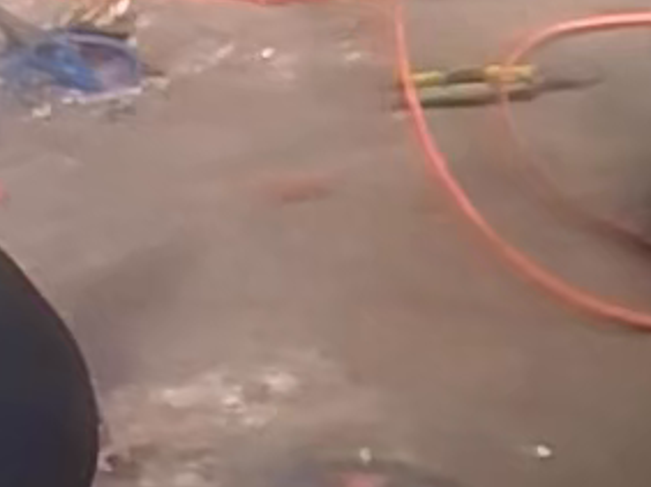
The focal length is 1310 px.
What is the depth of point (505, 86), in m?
1.152
